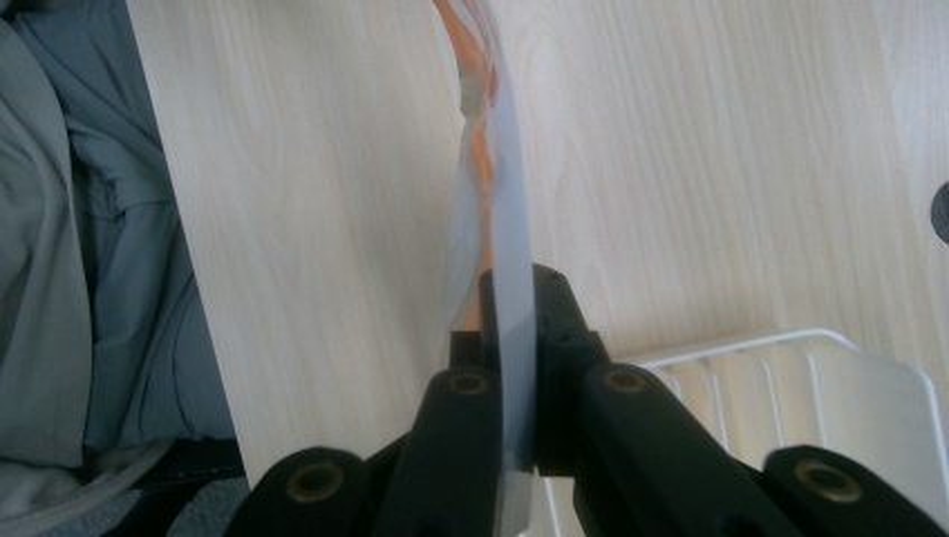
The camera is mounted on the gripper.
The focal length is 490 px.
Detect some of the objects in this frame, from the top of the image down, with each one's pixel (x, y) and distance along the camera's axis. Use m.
gray fabric clothing: [45, 325]; 0.340 m
gray fabric clothing: [155, 377]; 0.386 m
white plastic basket: [757, 397]; 0.275 m

